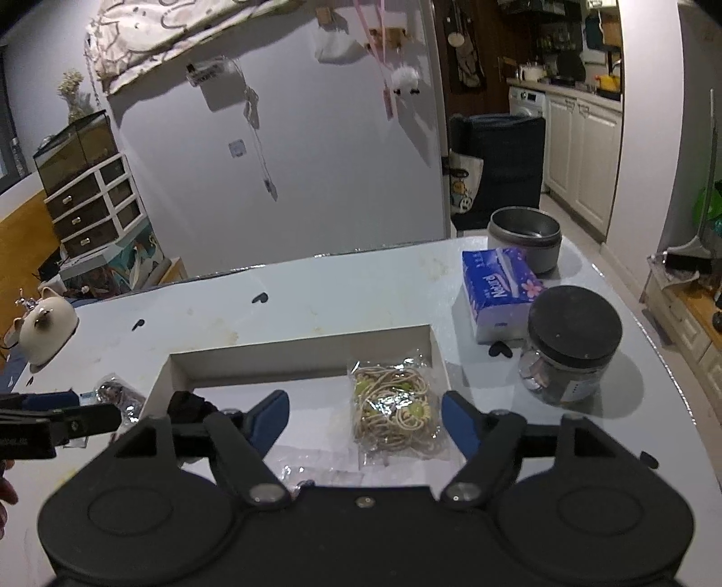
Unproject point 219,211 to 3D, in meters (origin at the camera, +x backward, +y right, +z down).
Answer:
(-1.130, -0.558, -0.385)

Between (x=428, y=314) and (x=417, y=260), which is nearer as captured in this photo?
(x=428, y=314)

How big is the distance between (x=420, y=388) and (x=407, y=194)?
3.072 feet

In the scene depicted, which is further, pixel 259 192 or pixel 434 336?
pixel 259 192

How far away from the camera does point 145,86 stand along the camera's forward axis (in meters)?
0.767

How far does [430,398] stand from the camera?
304 mm

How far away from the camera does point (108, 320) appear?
548 mm

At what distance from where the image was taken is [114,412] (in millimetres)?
180

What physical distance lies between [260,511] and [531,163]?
1337mm

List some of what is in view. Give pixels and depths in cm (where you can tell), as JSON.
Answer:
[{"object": "white cat figurine", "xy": [45, 325]}, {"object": "black lid", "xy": [571, 342], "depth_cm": 25.4}, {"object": "blue tissue pack", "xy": [498, 289], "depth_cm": 34.6}, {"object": "metal tin", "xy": [525, 241], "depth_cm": 40.6}]

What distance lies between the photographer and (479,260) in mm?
397

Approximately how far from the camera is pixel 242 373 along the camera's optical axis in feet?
1.235

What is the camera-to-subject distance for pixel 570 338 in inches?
10.12

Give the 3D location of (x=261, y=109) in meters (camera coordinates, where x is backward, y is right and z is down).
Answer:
(-0.897, -0.342, -0.659)

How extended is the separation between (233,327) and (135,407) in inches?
7.38

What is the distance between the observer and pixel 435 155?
101.4 centimetres

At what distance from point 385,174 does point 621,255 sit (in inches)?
54.68

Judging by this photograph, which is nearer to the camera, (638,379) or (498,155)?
(638,379)
